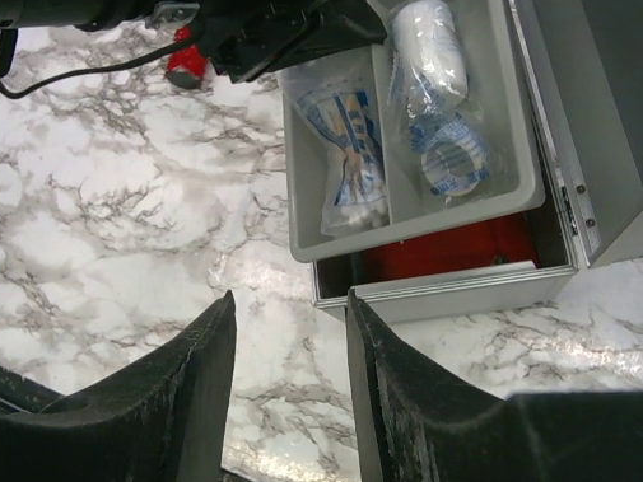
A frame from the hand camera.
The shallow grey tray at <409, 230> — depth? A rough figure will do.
243 mm.

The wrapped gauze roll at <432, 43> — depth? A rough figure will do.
257 mm.

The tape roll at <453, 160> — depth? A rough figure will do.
245 mm.

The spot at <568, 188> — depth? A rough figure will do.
291 mm.

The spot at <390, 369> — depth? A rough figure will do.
90 mm.

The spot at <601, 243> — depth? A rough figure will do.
276 mm.

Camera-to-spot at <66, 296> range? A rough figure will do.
529 mm.

